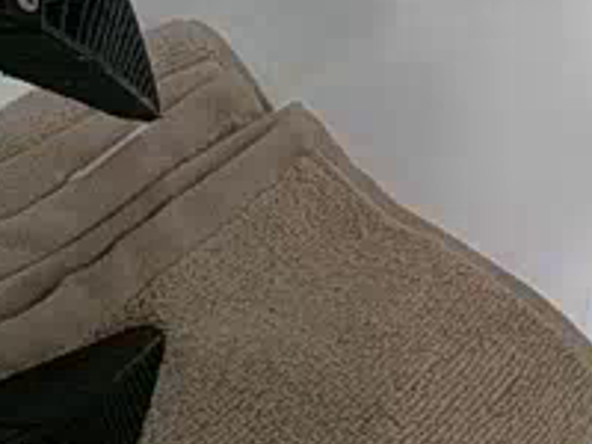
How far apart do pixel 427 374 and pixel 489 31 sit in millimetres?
206

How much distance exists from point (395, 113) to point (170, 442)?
0.568ft

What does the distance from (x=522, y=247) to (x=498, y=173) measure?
39 mm

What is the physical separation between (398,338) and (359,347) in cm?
1.5

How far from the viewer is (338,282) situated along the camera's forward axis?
237mm

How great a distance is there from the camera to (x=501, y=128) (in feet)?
1.02

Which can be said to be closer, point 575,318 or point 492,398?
point 492,398

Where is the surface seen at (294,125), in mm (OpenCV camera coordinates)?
(0, -39, 264)

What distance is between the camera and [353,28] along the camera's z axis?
0.32 m

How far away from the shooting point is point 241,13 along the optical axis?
300mm

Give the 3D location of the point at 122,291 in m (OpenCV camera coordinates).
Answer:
(-0.056, 0.023, 0.222)

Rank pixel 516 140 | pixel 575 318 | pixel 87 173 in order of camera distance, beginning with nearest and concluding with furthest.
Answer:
pixel 87 173, pixel 575 318, pixel 516 140

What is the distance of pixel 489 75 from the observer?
12.80 inches

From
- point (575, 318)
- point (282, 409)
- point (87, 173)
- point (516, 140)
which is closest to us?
point (282, 409)

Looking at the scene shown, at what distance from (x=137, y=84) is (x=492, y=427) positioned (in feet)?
0.53

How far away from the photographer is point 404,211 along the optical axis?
0.844 feet

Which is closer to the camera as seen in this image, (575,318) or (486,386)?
(486,386)

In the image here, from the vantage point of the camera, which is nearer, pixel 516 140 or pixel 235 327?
pixel 235 327

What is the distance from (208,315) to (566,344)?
13.5 centimetres

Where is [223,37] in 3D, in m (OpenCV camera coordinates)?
(-0.031, -0.081, 0.291)

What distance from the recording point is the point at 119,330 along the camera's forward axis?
0.708ft

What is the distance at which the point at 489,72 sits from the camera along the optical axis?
1.070 ft

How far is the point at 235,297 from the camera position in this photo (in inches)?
9.00
